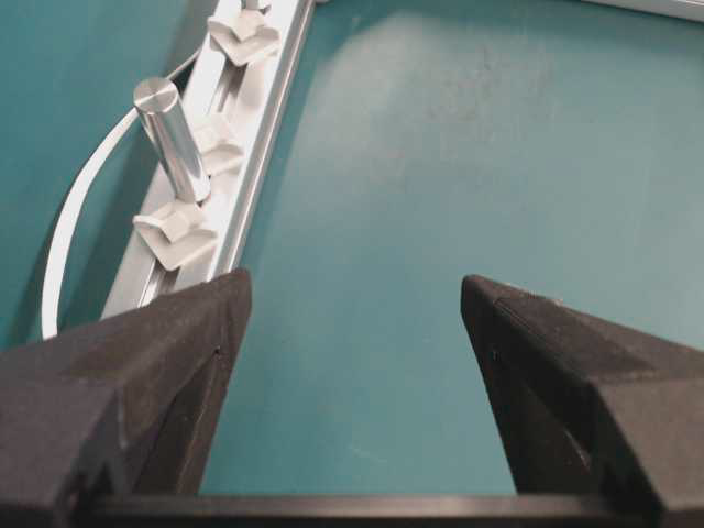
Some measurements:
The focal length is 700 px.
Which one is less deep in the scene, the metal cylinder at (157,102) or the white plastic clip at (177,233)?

metal cylinder

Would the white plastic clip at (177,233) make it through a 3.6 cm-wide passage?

yes

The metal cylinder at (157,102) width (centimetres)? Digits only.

1.1

